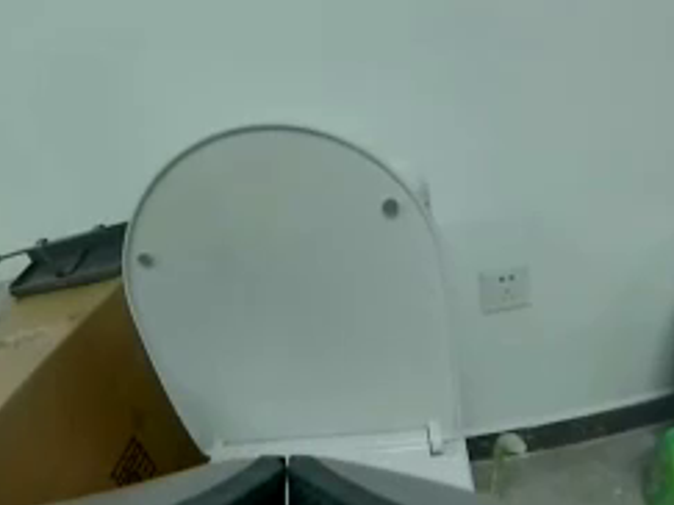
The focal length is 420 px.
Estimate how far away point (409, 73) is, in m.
0.548
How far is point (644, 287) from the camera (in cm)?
61.0
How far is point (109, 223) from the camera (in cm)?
72.9
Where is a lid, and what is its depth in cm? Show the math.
Pixel: (295, 292)
Edge pixels: (129, 297), (439, 272)
Size in pixels = sqrt((439 - 129)^2 + (297 - 272)^2) = 311 px
Real size ≈ 35.3 cm
Distance = focal length * real size / size in pixels = 420 * 35.3 / 311 = 47.7 cm
